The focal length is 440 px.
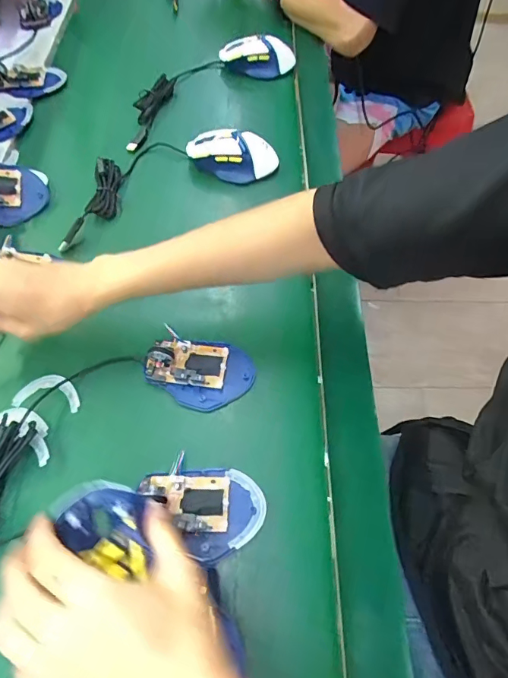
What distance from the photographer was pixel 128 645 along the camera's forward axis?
22.9 centimetres

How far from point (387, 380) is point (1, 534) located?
3.473ft

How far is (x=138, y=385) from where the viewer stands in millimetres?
458

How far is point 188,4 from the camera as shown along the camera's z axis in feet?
2.776

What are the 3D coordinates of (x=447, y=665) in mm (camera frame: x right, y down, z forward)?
(165, 278, 378)

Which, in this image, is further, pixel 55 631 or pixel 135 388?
pixel 135 388

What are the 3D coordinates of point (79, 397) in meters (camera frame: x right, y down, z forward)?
(-0.171, 0.057, 0.435)

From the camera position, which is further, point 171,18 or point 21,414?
point 171,18

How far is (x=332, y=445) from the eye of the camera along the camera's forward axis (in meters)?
0.418

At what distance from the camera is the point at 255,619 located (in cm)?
35.3

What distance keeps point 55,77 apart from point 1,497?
599mm

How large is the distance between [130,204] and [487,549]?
529mm

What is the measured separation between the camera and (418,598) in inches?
16.13

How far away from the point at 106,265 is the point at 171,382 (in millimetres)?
128

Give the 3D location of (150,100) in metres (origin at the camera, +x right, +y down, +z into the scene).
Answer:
(-0.151, -0.348, 0.637)

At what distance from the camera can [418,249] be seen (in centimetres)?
31.2

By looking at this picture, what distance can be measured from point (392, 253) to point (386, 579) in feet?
0.875

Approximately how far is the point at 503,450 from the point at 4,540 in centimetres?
42.1

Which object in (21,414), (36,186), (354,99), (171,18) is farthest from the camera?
(354,99)

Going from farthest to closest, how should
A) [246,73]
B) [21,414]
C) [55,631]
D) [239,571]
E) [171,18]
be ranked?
[171,18]
[246,73]
[21,414]
[239,571]
[55,631]

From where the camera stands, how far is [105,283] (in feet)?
1.291

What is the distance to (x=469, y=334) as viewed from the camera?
120.7 cm

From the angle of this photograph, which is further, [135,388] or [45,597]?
[135,388]
